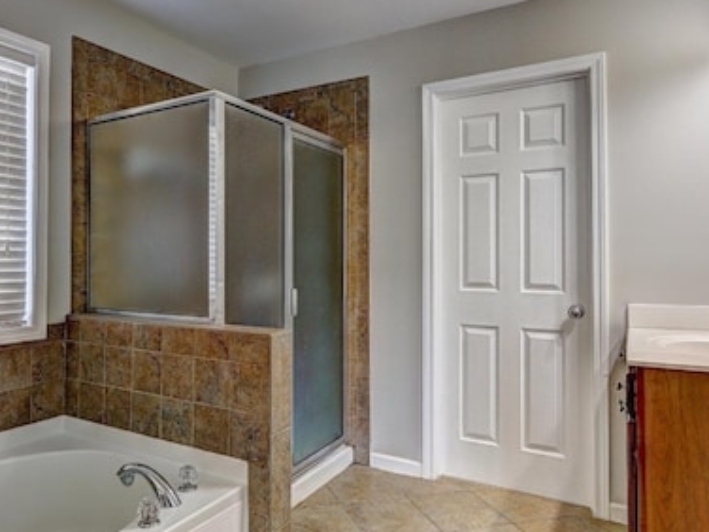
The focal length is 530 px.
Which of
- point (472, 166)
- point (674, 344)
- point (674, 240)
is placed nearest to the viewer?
point (674, 344)

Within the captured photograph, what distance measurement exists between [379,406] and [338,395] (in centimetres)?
23

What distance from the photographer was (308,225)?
2.69 metres

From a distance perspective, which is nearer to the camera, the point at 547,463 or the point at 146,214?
the point at 146,214

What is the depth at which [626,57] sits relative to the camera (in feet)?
8.09

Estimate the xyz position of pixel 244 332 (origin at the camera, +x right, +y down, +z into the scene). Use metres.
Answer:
(-0.40, 0.24, 1.83)

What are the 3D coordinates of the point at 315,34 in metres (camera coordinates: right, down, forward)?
(-0.23, -1.27, 2.86)

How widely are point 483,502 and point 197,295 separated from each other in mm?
1688

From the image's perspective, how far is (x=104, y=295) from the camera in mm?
2235

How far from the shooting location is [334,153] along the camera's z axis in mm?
2938

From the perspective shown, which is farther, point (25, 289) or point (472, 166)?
point (472, 166)

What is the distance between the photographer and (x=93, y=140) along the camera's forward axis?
2242mm

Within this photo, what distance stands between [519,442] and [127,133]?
2.38 m

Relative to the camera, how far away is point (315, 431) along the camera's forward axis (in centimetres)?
277

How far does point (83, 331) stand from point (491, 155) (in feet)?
6.99

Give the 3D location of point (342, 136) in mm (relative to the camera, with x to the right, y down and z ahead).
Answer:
(-90, -744, 3035)

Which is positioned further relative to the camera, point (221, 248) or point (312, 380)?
point (312, 380)

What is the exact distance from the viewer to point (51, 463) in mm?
1875

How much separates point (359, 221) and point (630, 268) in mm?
1296

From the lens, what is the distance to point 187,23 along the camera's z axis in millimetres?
2618

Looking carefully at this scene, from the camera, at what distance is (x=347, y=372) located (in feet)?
9.91

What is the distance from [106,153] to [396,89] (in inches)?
61.8

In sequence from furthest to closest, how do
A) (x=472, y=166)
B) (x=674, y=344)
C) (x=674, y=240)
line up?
(x=472, y=166)
(x=674, y=240)
(x=674, y=344)
